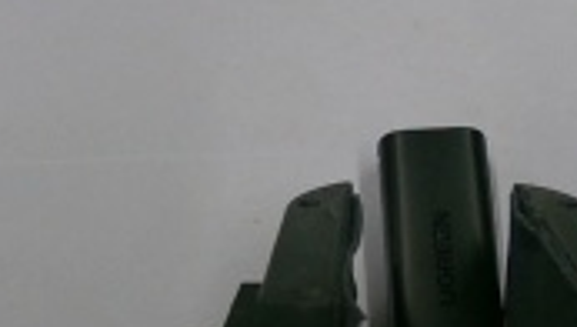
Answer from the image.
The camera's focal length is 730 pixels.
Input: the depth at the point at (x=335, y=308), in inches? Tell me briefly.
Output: The distance between the lens and the point at (x=335, y=308) is 2.7 inches.
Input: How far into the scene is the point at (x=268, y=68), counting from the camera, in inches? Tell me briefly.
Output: From the viewpoint of this photo, the point at (x=268, y=68) is 5.7 inches away.
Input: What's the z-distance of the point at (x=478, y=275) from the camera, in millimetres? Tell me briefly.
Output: The range from the camera to the point at (x=478, y=275) is 109 millimetres.
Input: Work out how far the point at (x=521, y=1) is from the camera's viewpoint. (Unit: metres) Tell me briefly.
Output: The distance from the camera to the point at (x=521, y=1) is 0.148 metres.
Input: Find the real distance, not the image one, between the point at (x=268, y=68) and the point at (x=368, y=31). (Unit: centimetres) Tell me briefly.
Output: A string stretched from the point at (x=268, y=68) to the point at (x=368, y=31) would measure 2.2 centimetres.
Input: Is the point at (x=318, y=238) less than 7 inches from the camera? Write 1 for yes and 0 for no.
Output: 1
